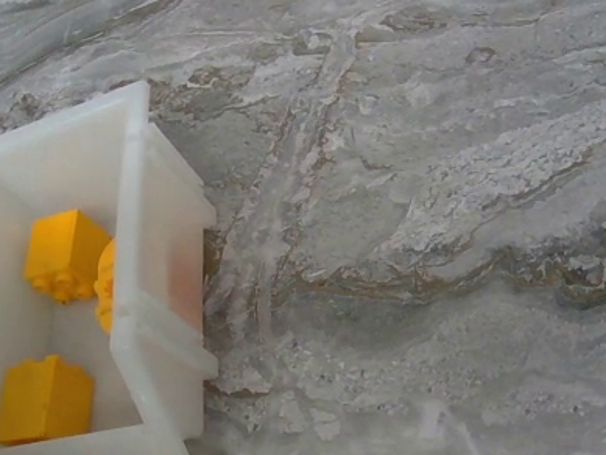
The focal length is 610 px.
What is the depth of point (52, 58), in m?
0.480
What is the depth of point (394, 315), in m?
0.277
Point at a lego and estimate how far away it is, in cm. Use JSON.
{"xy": [47, 401], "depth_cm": 29.0}
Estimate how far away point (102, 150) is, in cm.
31.3
